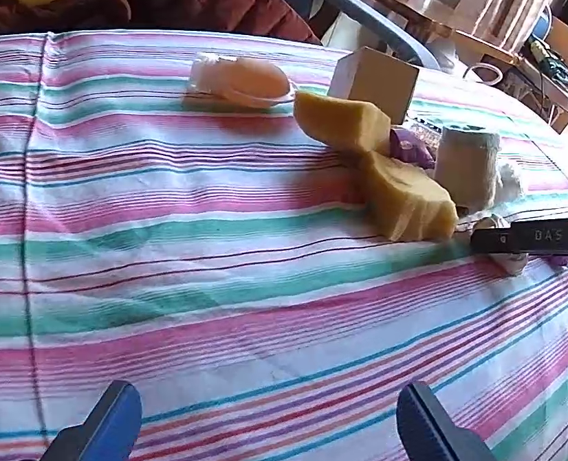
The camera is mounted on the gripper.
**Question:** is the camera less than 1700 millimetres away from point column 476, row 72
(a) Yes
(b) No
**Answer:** a

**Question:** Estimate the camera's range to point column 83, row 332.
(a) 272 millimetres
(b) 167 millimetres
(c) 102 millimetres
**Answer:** b

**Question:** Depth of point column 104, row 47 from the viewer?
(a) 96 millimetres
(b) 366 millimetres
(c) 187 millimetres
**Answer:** b

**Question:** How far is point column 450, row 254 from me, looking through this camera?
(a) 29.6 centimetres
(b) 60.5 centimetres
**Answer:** a

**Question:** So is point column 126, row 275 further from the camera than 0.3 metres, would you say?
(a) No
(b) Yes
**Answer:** a

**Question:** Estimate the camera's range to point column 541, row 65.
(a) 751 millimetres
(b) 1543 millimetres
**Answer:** b

